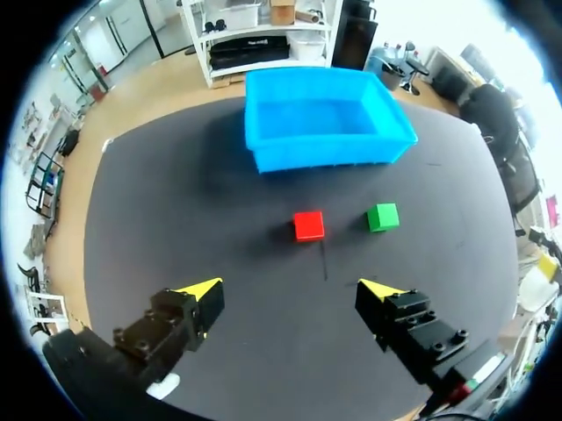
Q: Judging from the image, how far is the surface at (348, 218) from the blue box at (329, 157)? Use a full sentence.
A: The blue box at (329, 157) lies at a distance from the surface at (348, 218) of about 84 millimetres.
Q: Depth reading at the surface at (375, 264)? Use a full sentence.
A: The depth of the surface at (375, 264) is 216 millimetres.
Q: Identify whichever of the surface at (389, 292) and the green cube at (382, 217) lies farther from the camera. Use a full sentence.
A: Comparing the surface at (389, 292) with the green cube at (382, 217), the object at greater depth is the green cube at (382, 217).
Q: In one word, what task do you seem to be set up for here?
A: Sorting
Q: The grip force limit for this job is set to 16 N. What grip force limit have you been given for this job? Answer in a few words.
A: 16 N
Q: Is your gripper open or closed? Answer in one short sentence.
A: My gripper is open.
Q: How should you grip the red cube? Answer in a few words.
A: Gently, by two opposite sides
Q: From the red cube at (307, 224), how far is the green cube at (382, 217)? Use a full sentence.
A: The distance separating the red cube at (307, 224) and the green cube at (382, 217) is roughly 93 millimetres.
